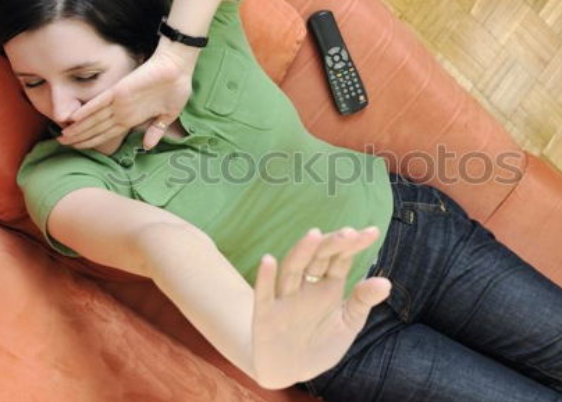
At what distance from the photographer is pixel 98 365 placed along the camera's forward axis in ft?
4.18

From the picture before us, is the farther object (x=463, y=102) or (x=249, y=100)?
(x=463, y=102)

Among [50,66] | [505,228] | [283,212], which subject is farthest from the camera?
[505,228]

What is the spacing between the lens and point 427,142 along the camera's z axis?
1.65 metres

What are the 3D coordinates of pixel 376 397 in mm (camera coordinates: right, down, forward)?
(178, 365, 1442)

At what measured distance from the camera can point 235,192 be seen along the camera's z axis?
4.46 ft

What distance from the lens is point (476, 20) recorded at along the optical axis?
6.80 ft

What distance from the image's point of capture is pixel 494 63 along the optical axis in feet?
6.82

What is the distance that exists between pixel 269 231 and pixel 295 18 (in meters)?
0.45

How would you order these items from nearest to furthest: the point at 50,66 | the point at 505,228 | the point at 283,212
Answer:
the point at 50,66 → the point at 283,212 → the point at 505,228

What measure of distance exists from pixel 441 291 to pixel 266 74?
0.54 metres

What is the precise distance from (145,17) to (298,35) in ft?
1.26

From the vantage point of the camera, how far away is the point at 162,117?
129cm

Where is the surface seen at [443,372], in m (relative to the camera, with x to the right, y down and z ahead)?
(0.30, 0.32, 1.43)

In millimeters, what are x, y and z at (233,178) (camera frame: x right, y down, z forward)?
(-84, -40, 1365)

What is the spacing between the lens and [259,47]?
4.92 ft

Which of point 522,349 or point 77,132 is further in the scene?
point 522,349

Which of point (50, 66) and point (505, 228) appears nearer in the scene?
point (50, 66)

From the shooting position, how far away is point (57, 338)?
126 centimetres

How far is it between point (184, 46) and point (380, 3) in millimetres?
594

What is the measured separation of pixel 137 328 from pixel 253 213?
0.95ft

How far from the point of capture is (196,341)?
1.54m

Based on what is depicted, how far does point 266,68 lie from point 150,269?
661 mm
